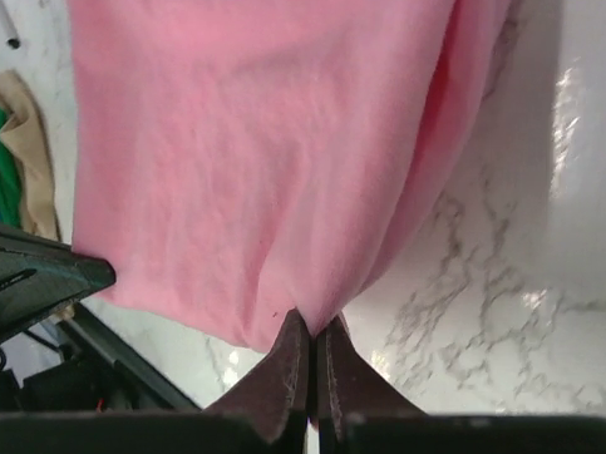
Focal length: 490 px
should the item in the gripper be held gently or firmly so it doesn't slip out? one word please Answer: firmly
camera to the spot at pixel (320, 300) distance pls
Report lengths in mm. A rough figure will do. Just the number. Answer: 132
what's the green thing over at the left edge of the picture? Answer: it looks like a piece of green fabric, only partly in view.
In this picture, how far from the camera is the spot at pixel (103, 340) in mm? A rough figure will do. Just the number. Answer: 502
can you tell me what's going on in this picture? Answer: a dark gripper is pinching a pink cloth over a white marble-patterned surface, with another dark gripper-like part and some other fabric at the left.
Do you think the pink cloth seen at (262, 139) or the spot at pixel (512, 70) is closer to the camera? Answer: spot at pixel (512, 70)
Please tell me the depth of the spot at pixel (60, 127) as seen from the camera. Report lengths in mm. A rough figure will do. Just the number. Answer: 431
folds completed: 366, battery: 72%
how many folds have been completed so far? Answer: 366 folds
